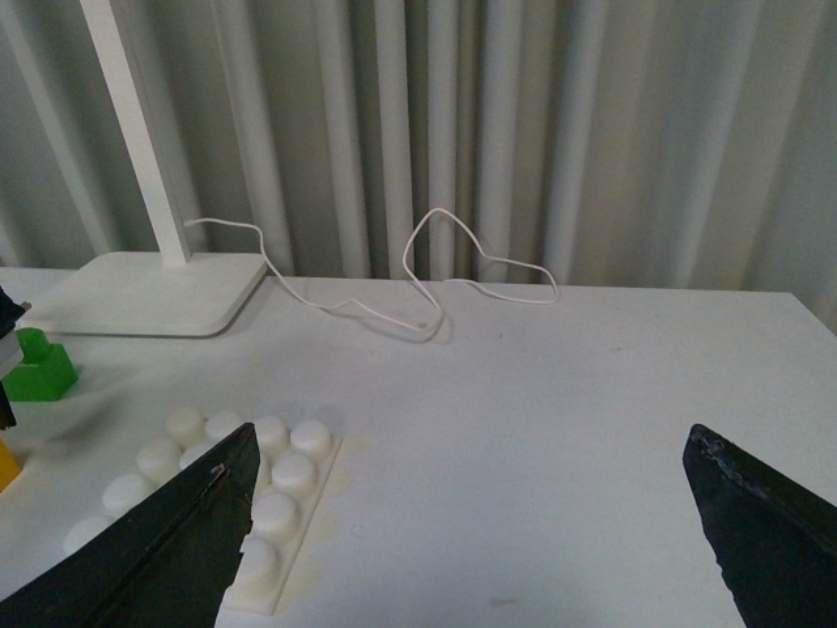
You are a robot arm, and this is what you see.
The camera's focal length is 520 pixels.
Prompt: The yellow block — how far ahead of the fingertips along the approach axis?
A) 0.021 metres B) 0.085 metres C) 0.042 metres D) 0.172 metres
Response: D)

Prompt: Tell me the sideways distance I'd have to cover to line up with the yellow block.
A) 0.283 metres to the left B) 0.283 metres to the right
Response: A)

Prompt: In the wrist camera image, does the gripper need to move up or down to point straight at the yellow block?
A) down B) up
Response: A)

